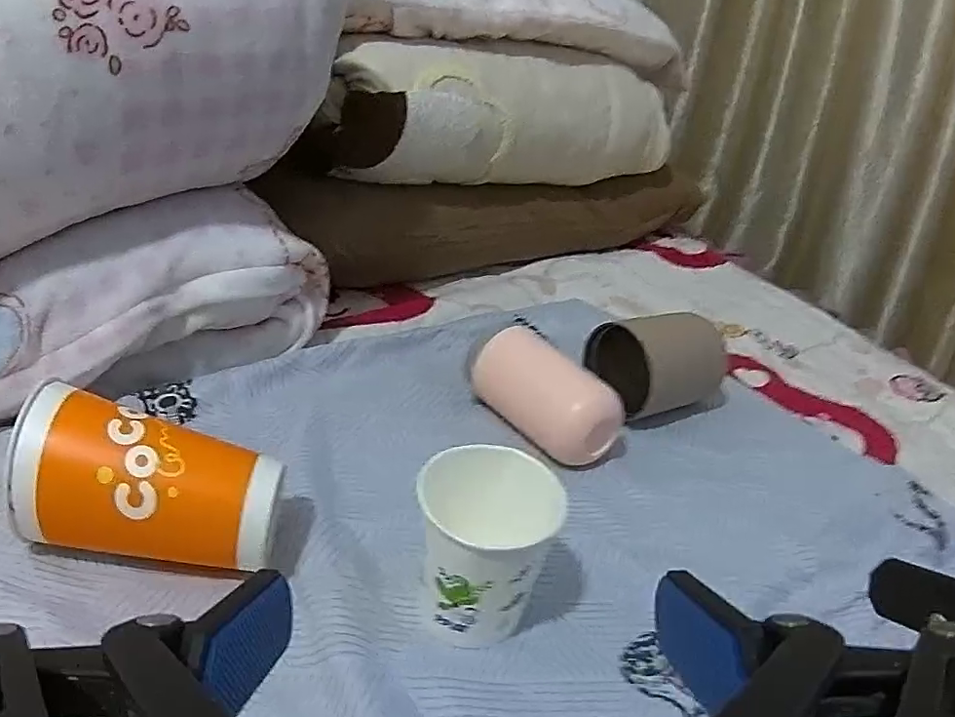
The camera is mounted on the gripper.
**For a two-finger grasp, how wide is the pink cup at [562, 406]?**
0.061 m

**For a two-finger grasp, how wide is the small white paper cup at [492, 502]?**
0.052 m

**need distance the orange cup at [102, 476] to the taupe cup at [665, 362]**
0.390 m

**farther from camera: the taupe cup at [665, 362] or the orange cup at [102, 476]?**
the taupe cup

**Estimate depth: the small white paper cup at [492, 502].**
0.348 m

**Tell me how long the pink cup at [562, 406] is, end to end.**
0.117 m

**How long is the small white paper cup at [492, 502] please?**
0.097 m

